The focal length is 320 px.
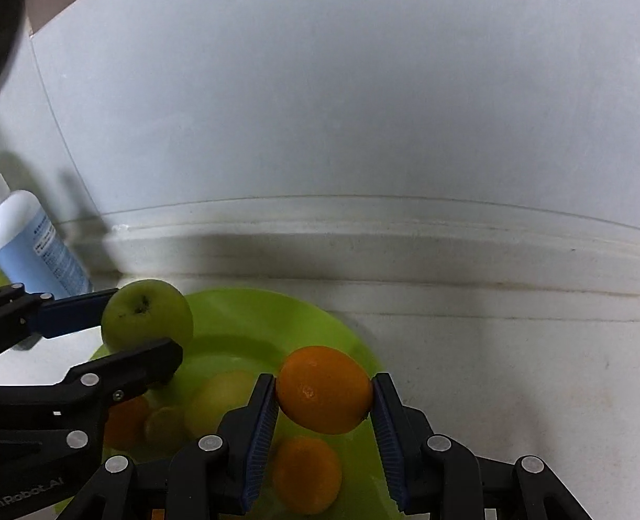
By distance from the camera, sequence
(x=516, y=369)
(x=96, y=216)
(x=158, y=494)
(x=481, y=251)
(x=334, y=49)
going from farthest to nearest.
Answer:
1. (x=96, y=216)
2. (x=481, y=251)
3. (x=516, y=369)
4. (x=334, y=49)
5. (x=158, y=494)

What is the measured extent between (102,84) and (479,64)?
0.767 ft

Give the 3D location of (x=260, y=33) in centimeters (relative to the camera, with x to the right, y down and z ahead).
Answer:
(-3.2, -12.4, 14.1)

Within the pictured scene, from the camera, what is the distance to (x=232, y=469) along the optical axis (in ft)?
0.217

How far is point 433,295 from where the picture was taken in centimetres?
21.9

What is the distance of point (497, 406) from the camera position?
15.3cm

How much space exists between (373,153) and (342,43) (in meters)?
0.069

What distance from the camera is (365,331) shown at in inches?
8.01

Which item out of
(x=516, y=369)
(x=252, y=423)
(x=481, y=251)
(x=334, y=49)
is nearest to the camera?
(x=252, y=423)

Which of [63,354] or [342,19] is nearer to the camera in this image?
[342,19]

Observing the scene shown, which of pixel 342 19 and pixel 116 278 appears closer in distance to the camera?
pixel 342 19

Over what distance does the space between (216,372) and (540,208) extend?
242 mm

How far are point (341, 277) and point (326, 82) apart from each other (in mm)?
136

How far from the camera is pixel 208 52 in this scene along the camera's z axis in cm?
15.0

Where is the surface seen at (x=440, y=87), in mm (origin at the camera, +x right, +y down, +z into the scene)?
(64, -95, 149)

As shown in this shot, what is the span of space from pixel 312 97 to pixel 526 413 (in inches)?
8.67

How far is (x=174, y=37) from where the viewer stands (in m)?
0.142

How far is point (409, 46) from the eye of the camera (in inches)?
5.38

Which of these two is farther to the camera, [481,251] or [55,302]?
[481,251]

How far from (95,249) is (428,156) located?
29.5 cm

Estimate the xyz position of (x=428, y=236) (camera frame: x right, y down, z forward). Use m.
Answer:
(0.070, -0.016, 0.202)

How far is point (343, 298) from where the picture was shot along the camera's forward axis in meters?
0.226

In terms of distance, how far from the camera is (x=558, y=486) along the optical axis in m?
0.046
